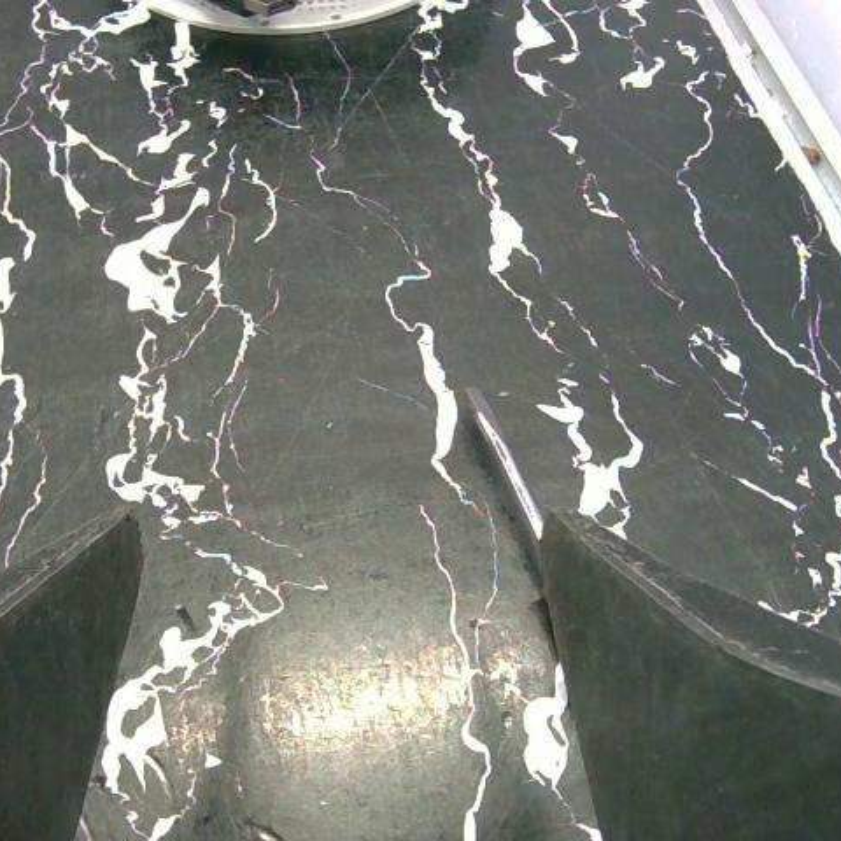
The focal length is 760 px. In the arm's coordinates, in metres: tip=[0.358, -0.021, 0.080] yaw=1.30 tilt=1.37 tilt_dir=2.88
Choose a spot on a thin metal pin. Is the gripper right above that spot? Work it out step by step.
Thin metal pin: at (501, 459)
Spot straight below the gripper: (351, 614)
Error right in the image ≈ 0.046 m
Error up in the image ≈ 0.044 m
Image right, in the arm's axes = (cos(yaw), sin(yaw)) = (cos(1.30), sin(1.30)) = (0.267, 0.964)
Image up, in the arm's axes = (-sin(yaw), cos(yaw)) = (-0.964, 0.267)
Move = error right × image right + error up × image up = 0.046 × (0.267, 0.964) + 0.044 × (-0.964, 0.267) = (-0.030, 0.056) m
Goal = tip + move = (0.358, -0.021) + (-0.030, 0.056) = (0.328, 0.035) m
Length of the move = √((-0.030)² + 0.056²) = 0.064 m
Lined up (within 0.02 m)? 0.064 ≥ 0.02, so no
